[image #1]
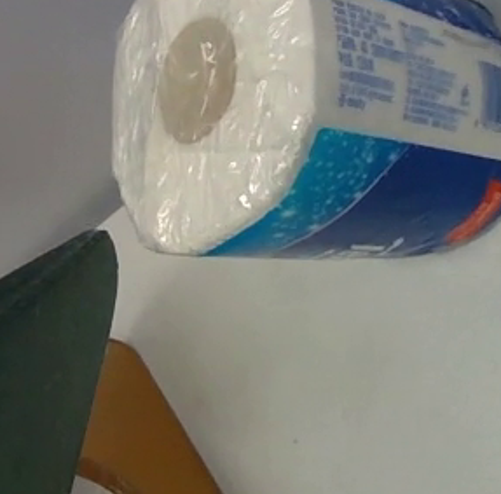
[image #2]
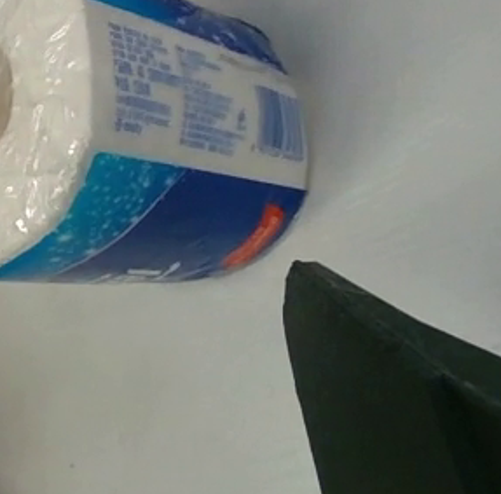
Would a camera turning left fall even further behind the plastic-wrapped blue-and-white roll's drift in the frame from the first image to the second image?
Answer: no
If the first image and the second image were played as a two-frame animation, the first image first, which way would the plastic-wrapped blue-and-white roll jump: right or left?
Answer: left
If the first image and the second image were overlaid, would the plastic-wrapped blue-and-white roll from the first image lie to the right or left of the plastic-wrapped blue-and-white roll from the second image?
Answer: right
